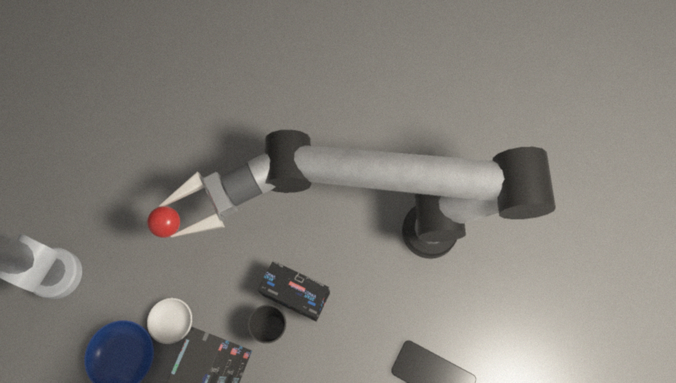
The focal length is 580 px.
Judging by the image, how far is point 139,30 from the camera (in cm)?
143.7

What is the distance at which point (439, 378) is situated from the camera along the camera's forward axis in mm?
1150

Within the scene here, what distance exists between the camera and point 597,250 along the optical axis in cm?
123.7

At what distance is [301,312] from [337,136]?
1.379 feet

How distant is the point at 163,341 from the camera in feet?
3.838

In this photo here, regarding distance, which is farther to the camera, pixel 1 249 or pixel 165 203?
pixel 165 203

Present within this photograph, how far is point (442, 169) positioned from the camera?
98.9 centimetres

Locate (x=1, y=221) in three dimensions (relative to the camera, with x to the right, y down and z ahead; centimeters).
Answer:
(-74.8, 6.7, 128.1)

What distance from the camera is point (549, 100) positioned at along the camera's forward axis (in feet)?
4.448

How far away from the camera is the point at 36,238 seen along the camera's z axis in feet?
4.158

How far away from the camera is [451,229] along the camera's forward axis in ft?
3.448

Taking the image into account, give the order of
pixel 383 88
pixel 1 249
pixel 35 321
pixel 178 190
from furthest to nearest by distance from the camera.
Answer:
1. pixel 383 88
2. pixel 35 321
3. pixel 178 190
4. pixel 1 249

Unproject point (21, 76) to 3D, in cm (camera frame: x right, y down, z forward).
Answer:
(-76.9, -27.8, 140.0)

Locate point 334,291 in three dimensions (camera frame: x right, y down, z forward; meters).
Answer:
(-0.008, 0.212, 1.218)

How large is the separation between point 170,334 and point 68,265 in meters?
0.262

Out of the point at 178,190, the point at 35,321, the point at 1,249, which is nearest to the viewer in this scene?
the point at 1,249

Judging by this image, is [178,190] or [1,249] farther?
[178,190]

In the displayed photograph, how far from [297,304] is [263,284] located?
8.0 cm

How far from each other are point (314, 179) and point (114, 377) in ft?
1.886

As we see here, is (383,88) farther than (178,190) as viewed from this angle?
Yes

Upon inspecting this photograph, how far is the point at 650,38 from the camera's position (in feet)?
4.610

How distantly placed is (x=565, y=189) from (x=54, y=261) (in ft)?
3.604

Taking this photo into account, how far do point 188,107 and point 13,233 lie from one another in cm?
47.5
